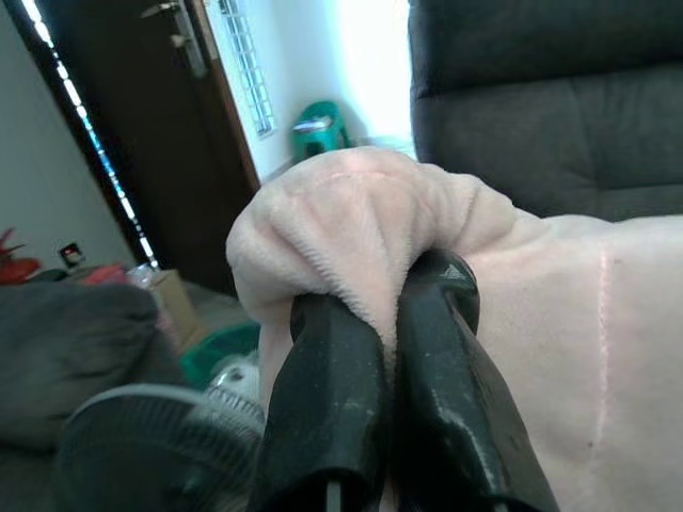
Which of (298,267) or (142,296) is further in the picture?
(142,296)

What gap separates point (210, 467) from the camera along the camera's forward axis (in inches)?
20.88

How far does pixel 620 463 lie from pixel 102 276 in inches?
42.74

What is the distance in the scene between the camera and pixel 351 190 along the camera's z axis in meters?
0.079

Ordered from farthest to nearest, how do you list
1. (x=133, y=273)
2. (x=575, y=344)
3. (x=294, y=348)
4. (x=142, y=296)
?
(x=133, y=273) → (x=142, y=296) → (x=575, y=344) → (x=294, y=348)

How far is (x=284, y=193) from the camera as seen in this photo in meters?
0.084

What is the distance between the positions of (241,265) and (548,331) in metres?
0.073

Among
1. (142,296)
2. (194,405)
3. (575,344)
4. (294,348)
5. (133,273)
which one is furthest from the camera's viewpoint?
(133,273)

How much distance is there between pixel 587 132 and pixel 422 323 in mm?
772

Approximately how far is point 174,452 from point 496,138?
0.686 metres

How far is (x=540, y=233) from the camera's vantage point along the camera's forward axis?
4.64 inches

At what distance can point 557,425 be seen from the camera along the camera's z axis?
0.095 metres

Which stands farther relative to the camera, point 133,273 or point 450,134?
point 133,273

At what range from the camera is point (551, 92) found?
0.734 meters

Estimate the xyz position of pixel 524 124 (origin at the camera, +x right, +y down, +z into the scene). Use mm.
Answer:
(307, -220, 744)

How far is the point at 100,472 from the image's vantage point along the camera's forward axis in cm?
51.3

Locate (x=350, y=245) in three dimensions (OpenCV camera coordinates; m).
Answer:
(0.001, -0.001, 0.075)

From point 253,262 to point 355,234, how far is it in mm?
23

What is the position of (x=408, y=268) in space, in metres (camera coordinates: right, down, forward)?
(0.012, 0.003, 0.084)

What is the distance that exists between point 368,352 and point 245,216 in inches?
1.74

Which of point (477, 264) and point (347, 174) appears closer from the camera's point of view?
point (347, 174)

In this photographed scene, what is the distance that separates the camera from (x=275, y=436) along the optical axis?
0.059 meters

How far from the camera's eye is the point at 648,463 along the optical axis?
0.091 metres
